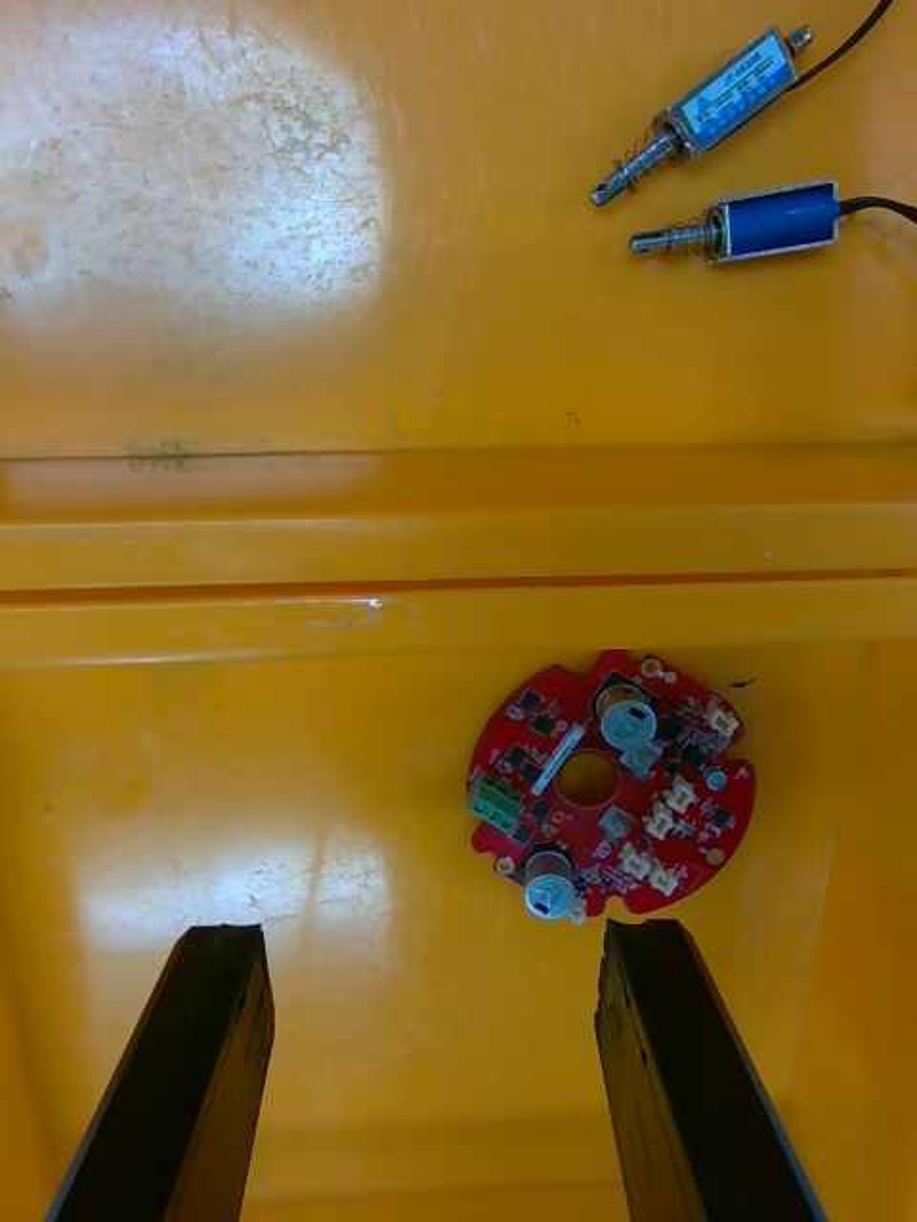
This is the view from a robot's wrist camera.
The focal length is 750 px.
I'm about to grab the circuit board. How wide is it? Answer: Approximately 9.2 centimetres.
